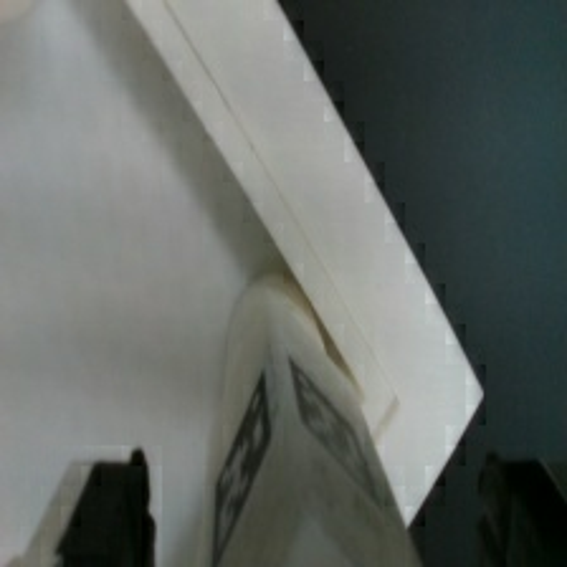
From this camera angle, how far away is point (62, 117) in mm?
127

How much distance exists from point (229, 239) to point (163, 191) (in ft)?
0.077

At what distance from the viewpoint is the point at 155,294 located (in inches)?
5.42

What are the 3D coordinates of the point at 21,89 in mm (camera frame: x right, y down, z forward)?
(-83, -33, 125)

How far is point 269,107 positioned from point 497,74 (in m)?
0.088

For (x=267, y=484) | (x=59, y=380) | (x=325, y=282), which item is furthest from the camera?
(x=59, y=380)

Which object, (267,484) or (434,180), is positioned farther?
(434,180)

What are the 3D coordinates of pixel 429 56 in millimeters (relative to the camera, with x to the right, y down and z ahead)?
(49, -44, 140)

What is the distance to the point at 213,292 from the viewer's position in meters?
0.140

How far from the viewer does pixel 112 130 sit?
0.424 feet

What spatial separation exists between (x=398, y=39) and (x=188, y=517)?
123 millimetres

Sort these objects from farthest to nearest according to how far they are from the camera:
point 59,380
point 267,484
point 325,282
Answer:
point 59,380 → point 325,282 → point 267,484

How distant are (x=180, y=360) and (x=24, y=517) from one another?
0.214ft

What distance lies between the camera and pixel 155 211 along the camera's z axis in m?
0.134

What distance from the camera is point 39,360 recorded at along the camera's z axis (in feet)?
0.448

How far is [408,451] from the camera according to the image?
127 millimetres

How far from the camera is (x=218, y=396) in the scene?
0.475 feet

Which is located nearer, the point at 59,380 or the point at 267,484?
the point at 267,484

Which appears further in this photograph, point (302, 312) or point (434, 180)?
point (434, 180)

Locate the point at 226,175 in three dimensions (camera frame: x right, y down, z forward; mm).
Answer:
(-21, -20, 135)

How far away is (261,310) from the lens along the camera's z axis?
0.385ft

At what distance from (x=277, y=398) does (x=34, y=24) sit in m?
0.104

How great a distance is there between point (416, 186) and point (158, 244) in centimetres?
9.2
